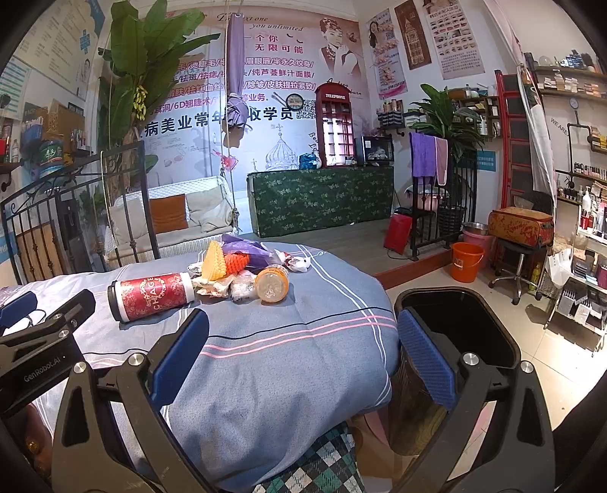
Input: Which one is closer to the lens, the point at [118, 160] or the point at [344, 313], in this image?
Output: the point at [344, 313]
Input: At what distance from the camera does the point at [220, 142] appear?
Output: 8.4 feet
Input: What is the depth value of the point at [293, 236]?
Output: 8.7 feet
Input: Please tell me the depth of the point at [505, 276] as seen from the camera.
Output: 4.8 feet
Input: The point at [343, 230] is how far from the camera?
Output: 8.9 feet
